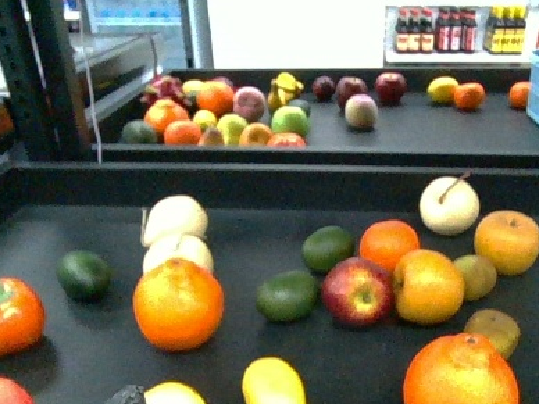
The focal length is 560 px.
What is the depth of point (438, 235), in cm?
90.5
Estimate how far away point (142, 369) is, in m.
0.627
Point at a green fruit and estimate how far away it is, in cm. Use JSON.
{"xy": [289, 295], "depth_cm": 68.2}
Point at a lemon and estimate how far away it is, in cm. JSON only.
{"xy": [271, 382], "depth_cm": 53.6}
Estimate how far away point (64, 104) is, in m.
1.082
